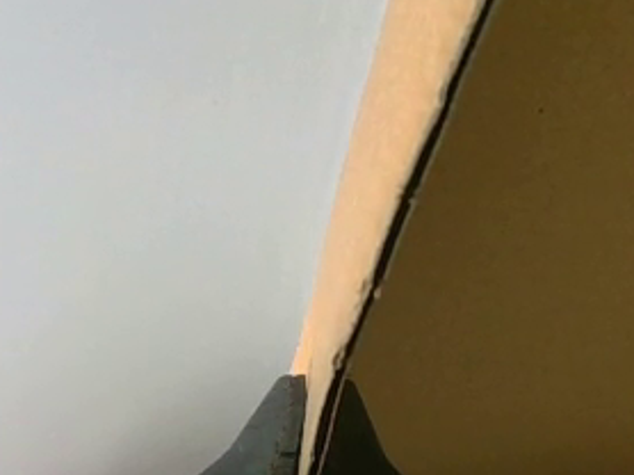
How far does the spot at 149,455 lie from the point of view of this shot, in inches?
About 32.3 inches.
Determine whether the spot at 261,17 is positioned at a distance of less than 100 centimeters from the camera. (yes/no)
Yes.
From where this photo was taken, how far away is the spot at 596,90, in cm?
About 16.7 centimeters.
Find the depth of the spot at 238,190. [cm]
About 64.9 centimeters.
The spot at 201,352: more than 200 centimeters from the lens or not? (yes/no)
No.
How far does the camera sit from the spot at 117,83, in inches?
About 22.3 inches.
